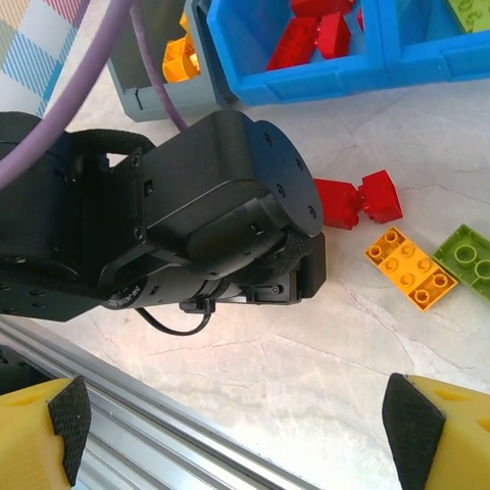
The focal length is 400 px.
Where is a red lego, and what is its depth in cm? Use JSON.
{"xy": [296, 46], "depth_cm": 41.7}
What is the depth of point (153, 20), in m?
0.522
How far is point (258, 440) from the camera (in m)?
0.339
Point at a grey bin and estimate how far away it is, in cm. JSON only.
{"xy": [198, 96], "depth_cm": 43.4}
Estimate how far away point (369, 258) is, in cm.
31.7
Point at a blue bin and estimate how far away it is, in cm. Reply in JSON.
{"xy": [246, 28], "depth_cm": 39.4}
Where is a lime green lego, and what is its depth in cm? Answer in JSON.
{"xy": [475, 260], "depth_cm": 27.0}
